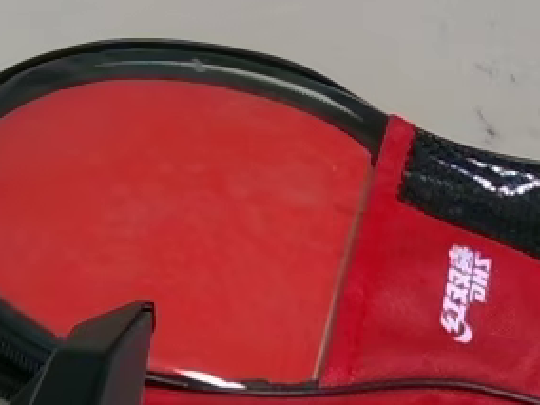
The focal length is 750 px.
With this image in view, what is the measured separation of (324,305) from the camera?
24.9 centimetres

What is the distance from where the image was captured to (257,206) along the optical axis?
0.899 feet

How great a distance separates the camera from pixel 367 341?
24.0 centimetres

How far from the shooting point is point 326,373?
0.230 meters

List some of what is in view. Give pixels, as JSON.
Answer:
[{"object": "red case", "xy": [170, 229]}, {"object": "black mesh pocket", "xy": [531, 217]}]

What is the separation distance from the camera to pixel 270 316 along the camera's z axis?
9.55 inches

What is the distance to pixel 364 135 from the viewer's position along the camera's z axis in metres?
0.311

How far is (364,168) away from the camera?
29.4 cm

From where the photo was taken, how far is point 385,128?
31.0cm
